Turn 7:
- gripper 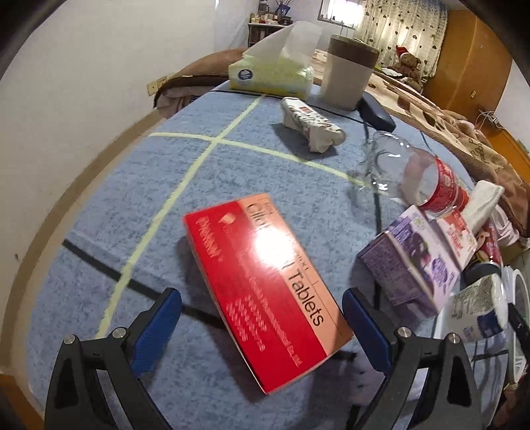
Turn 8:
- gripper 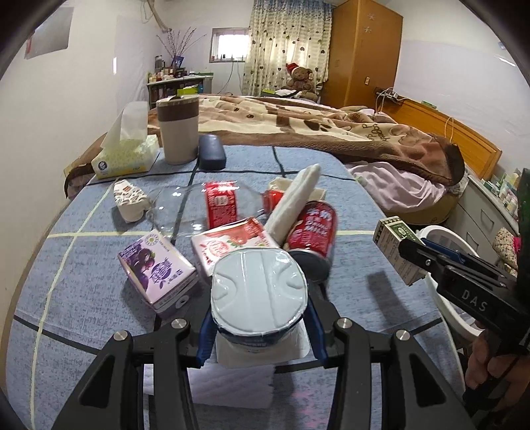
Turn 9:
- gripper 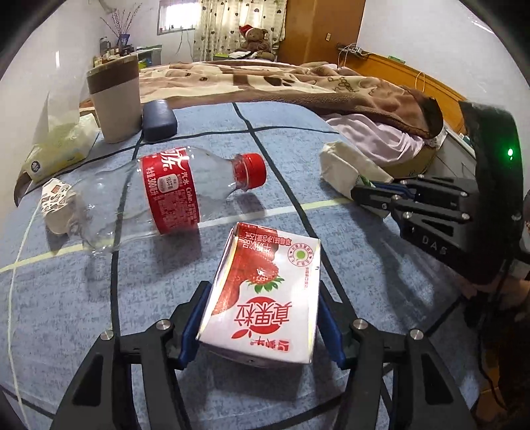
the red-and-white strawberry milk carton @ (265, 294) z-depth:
91 mm
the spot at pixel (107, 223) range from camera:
144 mm
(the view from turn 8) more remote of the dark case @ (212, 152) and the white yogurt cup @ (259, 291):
The dark case
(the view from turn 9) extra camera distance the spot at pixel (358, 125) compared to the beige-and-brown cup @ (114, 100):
344 mm
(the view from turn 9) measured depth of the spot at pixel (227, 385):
91 mm
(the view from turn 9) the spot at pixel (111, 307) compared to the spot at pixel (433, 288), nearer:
The spot at pixel (111, 307)
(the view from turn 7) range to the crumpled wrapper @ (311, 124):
170 mm
